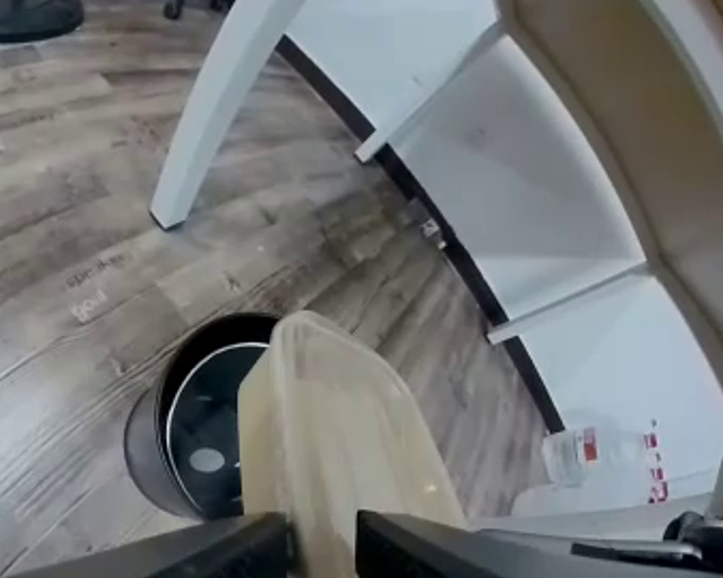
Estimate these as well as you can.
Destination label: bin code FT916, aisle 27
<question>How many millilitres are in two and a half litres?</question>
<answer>2,500 millilitres</answer>
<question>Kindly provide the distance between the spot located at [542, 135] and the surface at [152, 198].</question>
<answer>96.9 centimeters</answer>
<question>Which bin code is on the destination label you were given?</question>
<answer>The bin code is FT916.</answer>
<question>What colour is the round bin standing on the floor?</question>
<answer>The round bin is black.</answer>
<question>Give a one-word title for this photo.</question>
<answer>Tidying</answer>
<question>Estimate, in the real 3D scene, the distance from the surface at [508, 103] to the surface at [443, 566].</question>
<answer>107.6 centimeters</answer>
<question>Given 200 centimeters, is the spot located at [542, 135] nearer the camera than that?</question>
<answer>yep</answer>
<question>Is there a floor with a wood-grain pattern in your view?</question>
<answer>Yes, the floor has a wood-grain pattern.</answer>
